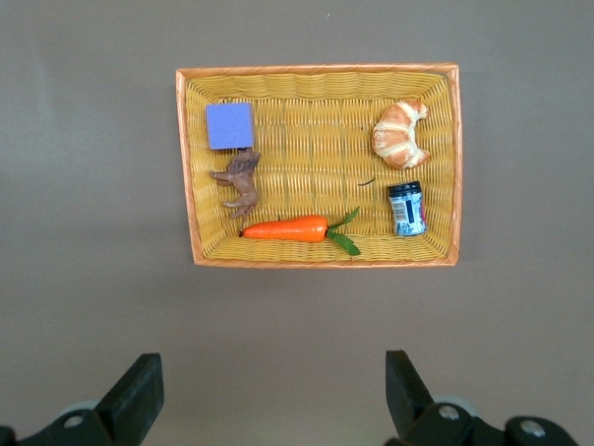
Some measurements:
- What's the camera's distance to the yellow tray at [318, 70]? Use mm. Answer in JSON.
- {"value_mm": 508}
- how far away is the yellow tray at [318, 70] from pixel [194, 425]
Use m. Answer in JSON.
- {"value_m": 0.622}
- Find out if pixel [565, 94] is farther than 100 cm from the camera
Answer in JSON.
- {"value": false}
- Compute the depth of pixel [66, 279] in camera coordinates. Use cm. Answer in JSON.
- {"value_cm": 63.8}
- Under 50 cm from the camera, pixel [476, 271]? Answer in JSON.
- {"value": false}
